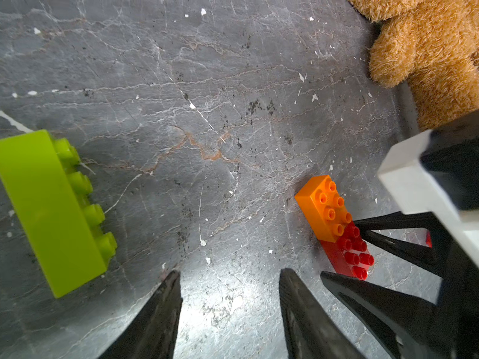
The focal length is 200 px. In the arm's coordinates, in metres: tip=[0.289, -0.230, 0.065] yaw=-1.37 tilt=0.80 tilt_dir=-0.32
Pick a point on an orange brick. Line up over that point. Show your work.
Orange brick: pixel (321, 202)
Where the gripper would land: (231, 284)
Gap right in the image ≈ 0.101 m
Gap up in the image ≈ 0.041 m
Image right, in the arm's axes = (cos(yaw), sin(yaw)) = (cos(-1.37), sin(-1.37)) = (0.199, -0.980)
Image up, in the arm's axes = (-sin(yaw), cos(yaw)) = (0.980, 0.199)
Move = gap right · image right + gap up · image up = 0.101 · (0.199, -0.980) + 0.041 · (0.980, 0.199) = (0.060, -0.091) m
New position = tip + move = (0.289, -0.230) + (0.060, -0.091) = (0.349, -0.321) m
Length of the move = √(0.060² + (-0.091)²) = 0.109 m
Already lined up (within 0.02 m)? 0.109 ≥ 0.02, so no
